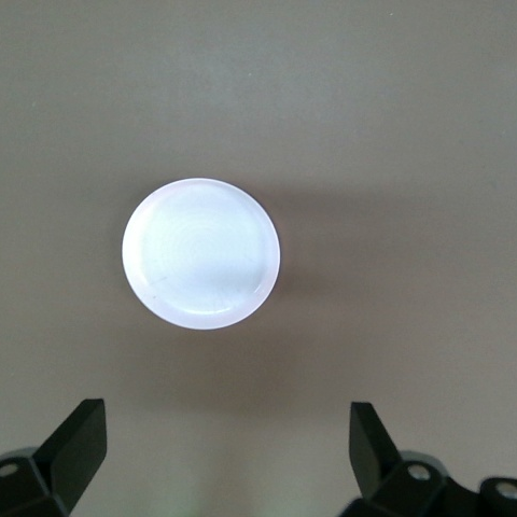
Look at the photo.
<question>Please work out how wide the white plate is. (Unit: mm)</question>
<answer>185</answer>
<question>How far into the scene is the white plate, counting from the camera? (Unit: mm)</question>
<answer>502</answer>
